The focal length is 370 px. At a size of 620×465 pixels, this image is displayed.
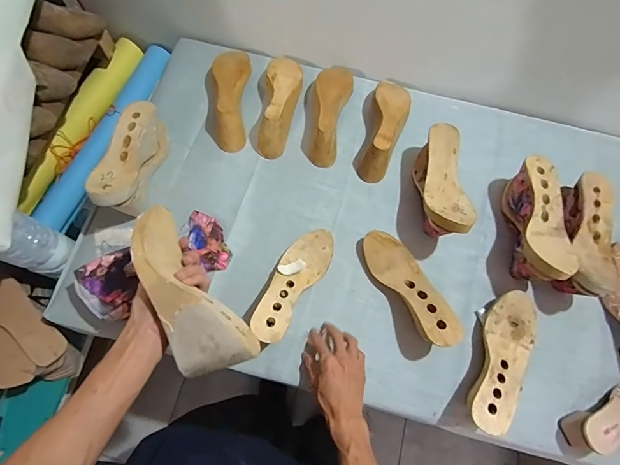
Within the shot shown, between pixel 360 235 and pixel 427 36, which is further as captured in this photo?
pixel 427 36

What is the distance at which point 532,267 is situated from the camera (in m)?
0.664

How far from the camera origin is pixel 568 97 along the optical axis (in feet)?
2.793

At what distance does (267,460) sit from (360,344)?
245mm

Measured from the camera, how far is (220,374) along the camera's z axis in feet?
4.737

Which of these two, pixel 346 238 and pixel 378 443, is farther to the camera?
pixel 378 443

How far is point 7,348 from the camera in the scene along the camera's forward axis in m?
0.679

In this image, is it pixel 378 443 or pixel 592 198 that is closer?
pixel 592 198

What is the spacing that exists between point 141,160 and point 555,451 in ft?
3.006

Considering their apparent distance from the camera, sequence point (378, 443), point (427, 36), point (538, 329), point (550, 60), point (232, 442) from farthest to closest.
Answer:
1. point (378, 443)
2. point (427, 36)
3. point (550, 60)
4. point (538, 329)
5. point (232, 442)

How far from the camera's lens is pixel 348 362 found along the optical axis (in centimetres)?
60.3

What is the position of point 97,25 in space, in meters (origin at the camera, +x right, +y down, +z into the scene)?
(-0.471, -0.459, 0.815)

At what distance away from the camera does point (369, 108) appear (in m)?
0.841

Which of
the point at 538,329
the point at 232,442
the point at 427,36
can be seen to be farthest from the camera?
the point at 427,36

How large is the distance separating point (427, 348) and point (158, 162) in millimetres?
651

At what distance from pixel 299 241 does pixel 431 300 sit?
0.264m

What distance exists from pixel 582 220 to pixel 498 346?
0.287 metres

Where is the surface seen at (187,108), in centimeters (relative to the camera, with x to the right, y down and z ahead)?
(-27.6, -28.0, 83.2)

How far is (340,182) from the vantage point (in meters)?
0.784

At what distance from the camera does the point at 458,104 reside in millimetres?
876

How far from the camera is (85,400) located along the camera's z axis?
39.6 centimetres

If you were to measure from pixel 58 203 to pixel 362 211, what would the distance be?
67.1cm

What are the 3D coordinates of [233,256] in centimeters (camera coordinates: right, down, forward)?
(-14.9, 4.6, 71.8)
